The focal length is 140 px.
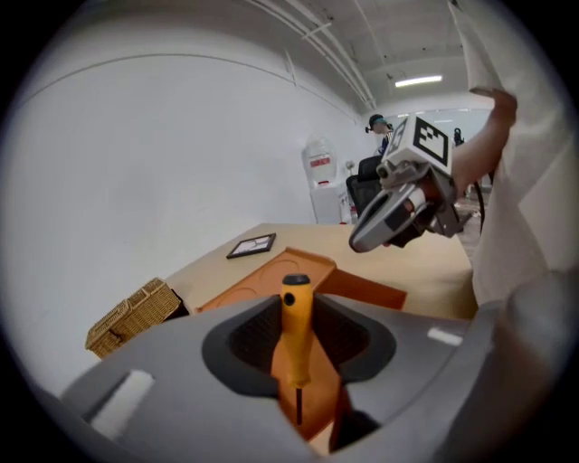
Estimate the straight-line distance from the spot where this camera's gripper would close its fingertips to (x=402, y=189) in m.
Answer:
0.165

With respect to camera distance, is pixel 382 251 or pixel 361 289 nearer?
pixel 361 289

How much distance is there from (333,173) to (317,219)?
0.510 meters

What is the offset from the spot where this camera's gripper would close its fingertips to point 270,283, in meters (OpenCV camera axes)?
(-0.047, 0.046, 0.135)

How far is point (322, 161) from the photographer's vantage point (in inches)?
47.01

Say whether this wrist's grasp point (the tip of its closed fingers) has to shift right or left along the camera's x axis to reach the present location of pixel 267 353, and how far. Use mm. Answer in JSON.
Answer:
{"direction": "left", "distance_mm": 26}

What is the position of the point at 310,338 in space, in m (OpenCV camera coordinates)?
(0.017, 0.097, 0.103)

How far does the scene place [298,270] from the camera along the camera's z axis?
0.259 m

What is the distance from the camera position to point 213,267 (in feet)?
1.702

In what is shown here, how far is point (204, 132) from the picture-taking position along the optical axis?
0.625 m

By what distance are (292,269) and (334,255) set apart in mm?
169

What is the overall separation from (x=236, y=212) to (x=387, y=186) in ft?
2.686

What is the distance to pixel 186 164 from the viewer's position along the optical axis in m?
0.584

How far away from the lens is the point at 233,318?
0.067 metres

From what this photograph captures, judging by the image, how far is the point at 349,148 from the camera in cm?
228.4

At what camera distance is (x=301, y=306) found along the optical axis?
0.344 ft

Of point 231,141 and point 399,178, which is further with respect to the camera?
point 231,141

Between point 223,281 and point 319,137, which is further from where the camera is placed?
point 319,137

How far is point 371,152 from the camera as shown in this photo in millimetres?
3040

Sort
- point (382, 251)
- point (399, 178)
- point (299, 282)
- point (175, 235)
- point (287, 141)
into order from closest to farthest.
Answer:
point (299, 282)
point (399, 178)
point (382, 251)
point (175, 235)
point (287, 141)

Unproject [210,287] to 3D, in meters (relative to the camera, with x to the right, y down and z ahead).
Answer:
(-0.270, 0.187, 0.393)

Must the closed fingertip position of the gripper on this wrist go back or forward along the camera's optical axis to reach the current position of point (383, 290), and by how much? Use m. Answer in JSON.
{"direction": "forward", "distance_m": 0.068}

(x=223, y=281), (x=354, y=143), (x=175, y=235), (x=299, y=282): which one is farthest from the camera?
(x=354, y=143)

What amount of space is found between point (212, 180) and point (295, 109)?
1227mm

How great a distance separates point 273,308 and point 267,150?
44.39 inches

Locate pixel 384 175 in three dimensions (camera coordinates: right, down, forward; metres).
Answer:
(0.138, -0.082, 0.171)
